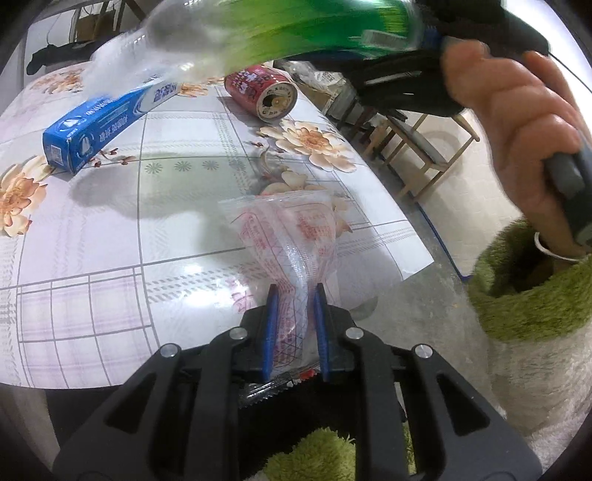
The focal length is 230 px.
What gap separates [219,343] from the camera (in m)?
0.071

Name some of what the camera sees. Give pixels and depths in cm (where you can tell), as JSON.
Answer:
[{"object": "green label", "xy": [296, 26]}, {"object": "flowered table", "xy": [110, 221], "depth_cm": 10.9}, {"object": "blue box", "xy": [107, 122]}, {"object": "red can", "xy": [262, 92], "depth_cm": 21.4}]

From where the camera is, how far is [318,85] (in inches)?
50.85

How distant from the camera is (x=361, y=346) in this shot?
70mm

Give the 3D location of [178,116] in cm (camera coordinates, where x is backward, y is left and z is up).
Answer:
(-19.9, 13.2, 13.2)

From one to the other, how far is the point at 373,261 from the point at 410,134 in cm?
118.4

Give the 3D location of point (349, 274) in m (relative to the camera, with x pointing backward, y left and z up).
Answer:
(-0.169, -0.039, -0.028)

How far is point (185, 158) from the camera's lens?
16.8cm

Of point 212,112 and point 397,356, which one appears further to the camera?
point 212,112

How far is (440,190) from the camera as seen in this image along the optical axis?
1327 millimetres

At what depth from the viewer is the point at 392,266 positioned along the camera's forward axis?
0.647ft

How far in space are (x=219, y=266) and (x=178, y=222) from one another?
41mm

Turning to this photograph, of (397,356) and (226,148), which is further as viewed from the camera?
(226,148)

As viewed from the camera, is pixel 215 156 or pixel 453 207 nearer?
pixel 215 156

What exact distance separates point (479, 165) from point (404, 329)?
1163 millimetres

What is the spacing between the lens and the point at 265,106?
235 mm

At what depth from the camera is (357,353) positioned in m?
0.069

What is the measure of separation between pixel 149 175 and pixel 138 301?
9.8 cm
